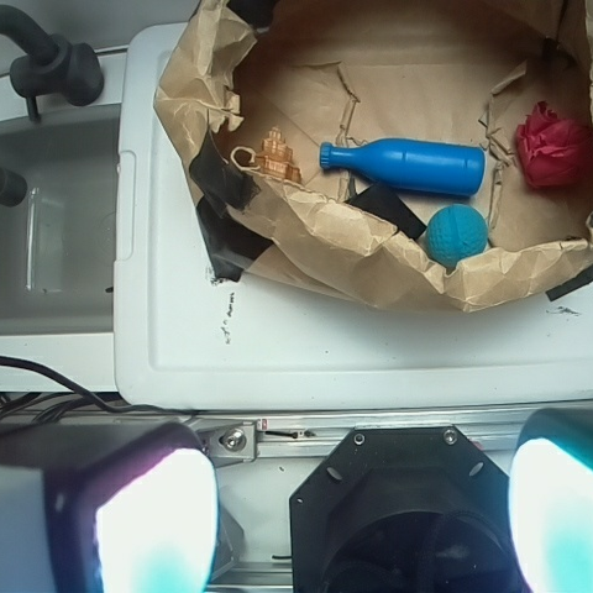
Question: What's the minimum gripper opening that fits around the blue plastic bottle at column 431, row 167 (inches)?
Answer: about 1.3 in

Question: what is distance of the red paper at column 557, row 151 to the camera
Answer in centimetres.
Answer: about 24.8 cm

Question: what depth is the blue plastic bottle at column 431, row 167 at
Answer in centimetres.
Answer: about 27.2 cm

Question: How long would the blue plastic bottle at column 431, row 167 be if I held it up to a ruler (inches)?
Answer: about 4.3 in

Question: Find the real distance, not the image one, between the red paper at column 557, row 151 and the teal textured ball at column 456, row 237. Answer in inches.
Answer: about 3.2 in

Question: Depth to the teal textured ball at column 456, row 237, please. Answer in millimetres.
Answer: about 263 mm

